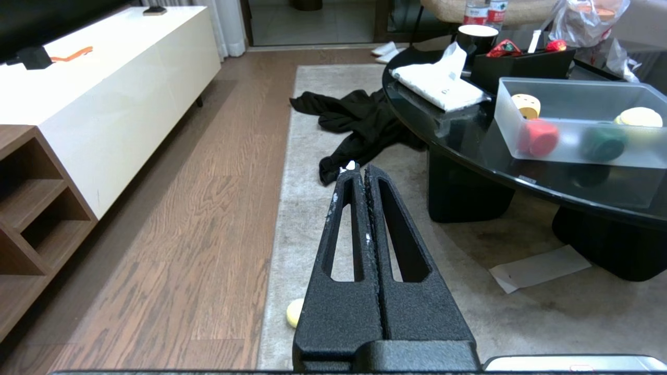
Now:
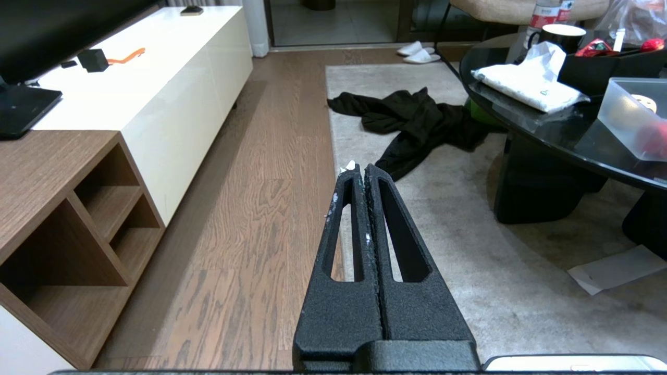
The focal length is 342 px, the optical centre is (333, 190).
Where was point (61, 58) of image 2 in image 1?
[12, 54]
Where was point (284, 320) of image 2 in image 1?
[202, 311]
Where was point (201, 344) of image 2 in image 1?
[118, 332]
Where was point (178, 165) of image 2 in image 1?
[116, 160]
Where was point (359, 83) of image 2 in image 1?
[327, 82]
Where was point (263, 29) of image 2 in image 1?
[238, 29]
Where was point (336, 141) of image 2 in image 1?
[291, 139]
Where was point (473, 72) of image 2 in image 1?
[391, 71]
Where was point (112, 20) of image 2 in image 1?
[76, 19]
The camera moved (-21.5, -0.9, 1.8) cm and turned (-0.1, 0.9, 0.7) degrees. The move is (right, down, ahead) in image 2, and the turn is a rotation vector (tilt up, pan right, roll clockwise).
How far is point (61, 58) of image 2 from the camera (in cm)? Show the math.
In image 1: (12, 54)
Lens distortion: small
Corrected for the turn = (12, 54) rotated by (0.1, -0.9, -0.7) degrees = (0, 55)
Parallax in x = 0 - 61 = -61 px
Pixels from centre = 0 - 333 = -333 px
Depth = (focal length · move right - pixels from centre · move ahead) / parallax = (342 · (-21.5) - (-333) · 1.8) / (-61) = (-7353 - (-599.4)) / (-61) = -6753.6 / (-61) = 110.7 cm
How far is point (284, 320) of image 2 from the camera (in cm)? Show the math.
In image 1: (202, 311)
Lens distortion: small
Corrected for the turn = (202, 311) rotated by (0.1, -0.9, -0.7) degrees = (197, 313)
Parallax in x = 197 - 284 = -87 px
Pixels from centre = 197 - 333 = -136 px
Depth = (focal length · move right - pixels from centre · move ahead) / parallax = (342 · (-21.5) - (-136) · 1.8) / (-87) = (-7353 - (-244.8)) / (-87) = -7108.2 / (-87) = 81.7 cm
